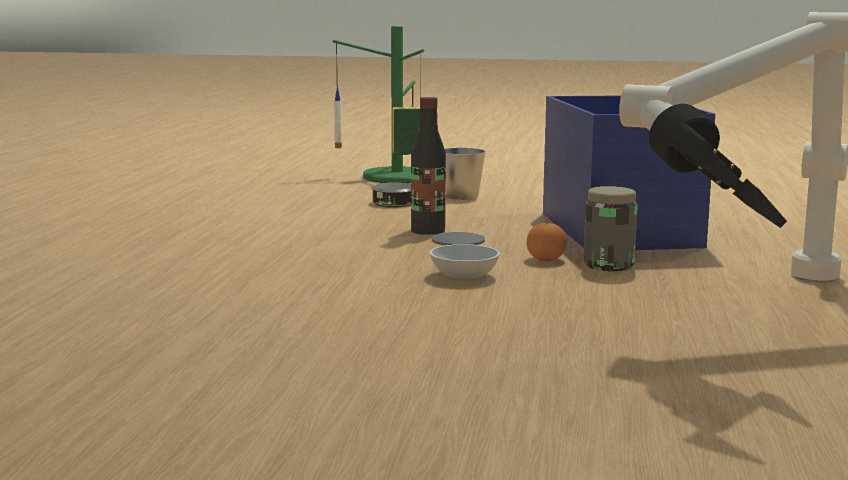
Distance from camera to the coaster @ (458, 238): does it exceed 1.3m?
yep
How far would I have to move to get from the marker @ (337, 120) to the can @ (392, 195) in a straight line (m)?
0.35
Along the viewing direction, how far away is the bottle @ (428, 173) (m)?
1.85
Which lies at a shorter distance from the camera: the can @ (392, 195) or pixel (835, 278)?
pixel (835, 278)
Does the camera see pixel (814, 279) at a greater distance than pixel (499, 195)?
nope
